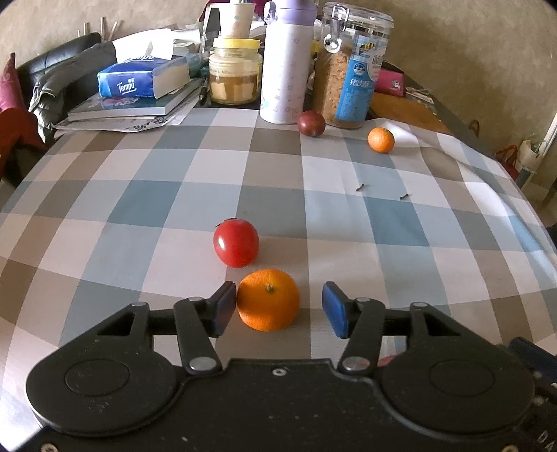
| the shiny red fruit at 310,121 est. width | 1.5 inches. |
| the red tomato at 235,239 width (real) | 1.3 inches. |
